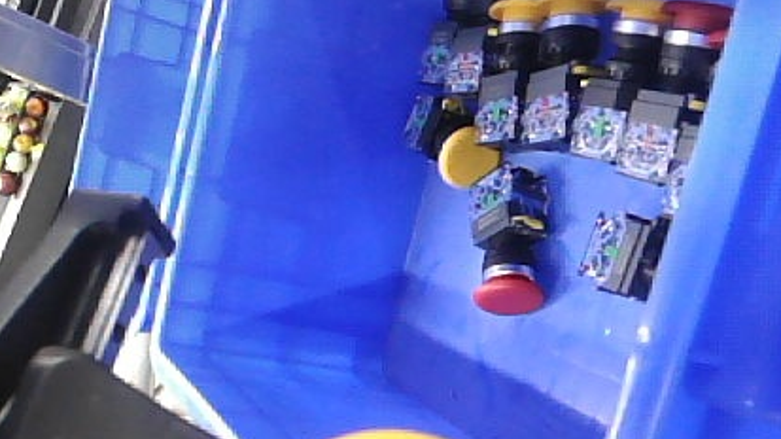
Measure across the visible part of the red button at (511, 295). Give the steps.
True size ≈ 3.8 cm
Opposite edges: (473, 295), (543, 295)
Apparent size = 543 − 473 = 70 px
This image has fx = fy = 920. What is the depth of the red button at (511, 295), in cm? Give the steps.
Distance from the camera = focal length × true size / apparent size = 920 × 3.8 / 70 = 49.9 cm
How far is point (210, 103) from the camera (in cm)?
56.4
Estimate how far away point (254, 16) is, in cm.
56.6
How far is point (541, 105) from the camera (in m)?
0.493
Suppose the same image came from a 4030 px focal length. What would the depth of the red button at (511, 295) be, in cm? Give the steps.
Distance from the camera = focal length × true size / apparent size = 4030 × 3.8 / 70 = 218.8 cm
